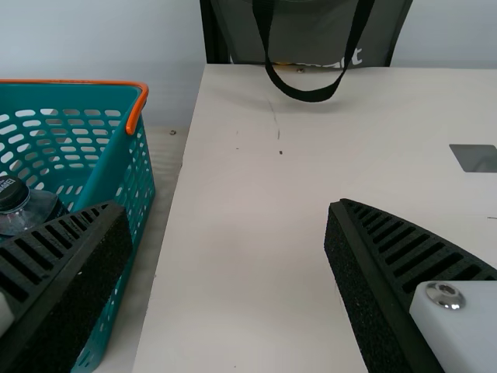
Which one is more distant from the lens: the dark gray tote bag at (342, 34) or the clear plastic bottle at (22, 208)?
I'd go with the dark gray tote bag.
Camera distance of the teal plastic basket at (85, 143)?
506 mm or so.
